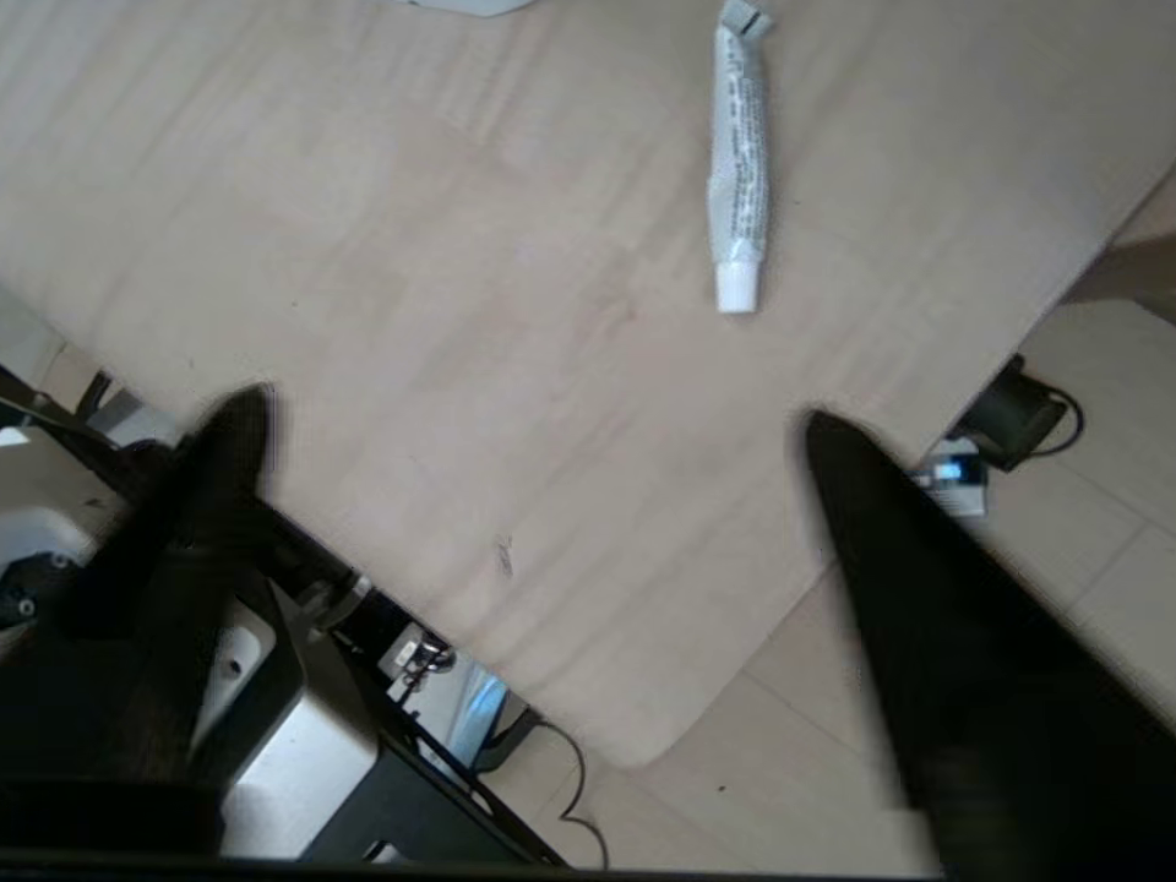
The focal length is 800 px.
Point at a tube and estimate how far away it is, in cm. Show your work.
Location: (739, 172)
Edges: (710, 157), (770, 157)
Size in pixels = 770 − 710 = 60 px
True size ≈ 1.5 cm
Distance = focal length × true size ÷ size in pixels = 800 × 1.5 ÷ 60 = 20.0 cm
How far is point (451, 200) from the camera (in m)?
0.22
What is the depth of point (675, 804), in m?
0.97
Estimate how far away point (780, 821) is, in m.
0.96
